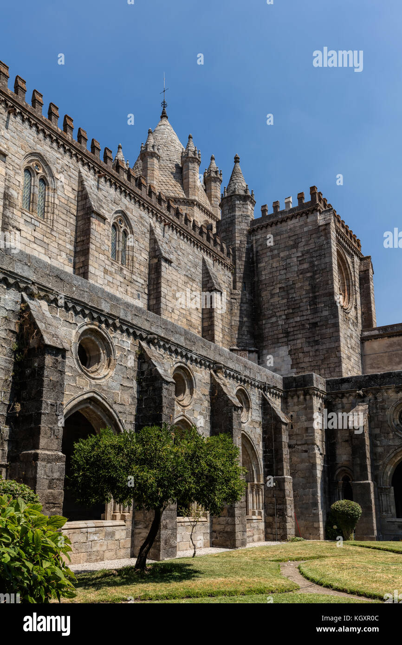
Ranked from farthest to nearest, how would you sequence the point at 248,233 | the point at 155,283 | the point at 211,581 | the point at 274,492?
the point at 248,233
the point at 155,283
the point at 274,492
the point at 211,581

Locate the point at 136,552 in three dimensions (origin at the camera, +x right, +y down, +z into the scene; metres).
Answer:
(-1.71, 6.08, 15.24)

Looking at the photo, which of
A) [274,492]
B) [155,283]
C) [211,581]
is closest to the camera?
[211,581]

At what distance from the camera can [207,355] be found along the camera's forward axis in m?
20.1

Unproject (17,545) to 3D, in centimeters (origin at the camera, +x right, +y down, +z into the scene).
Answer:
(-156, 189, 490)

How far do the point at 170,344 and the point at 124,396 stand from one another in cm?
286

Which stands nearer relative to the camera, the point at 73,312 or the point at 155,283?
the point at 73,312

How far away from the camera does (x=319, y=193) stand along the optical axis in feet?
111

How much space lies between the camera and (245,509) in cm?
2192

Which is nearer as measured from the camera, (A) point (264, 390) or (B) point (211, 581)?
(B) point (211, 581)

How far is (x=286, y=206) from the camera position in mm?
34781

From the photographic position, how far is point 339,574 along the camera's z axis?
42.1 ft

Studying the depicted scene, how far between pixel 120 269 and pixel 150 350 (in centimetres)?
935

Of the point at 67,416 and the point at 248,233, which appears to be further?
the point at 248,233

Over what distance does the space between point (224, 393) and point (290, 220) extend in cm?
1734

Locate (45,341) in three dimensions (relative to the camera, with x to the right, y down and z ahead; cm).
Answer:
(-329, 40, 1226)

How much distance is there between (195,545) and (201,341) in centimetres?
657

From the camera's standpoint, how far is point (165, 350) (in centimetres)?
1795

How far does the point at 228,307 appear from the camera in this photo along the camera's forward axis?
3412cm

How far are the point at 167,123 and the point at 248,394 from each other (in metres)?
30.4

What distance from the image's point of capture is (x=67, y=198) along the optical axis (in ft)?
77.3

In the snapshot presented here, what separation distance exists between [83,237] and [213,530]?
12507mm

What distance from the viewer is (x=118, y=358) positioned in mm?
15914
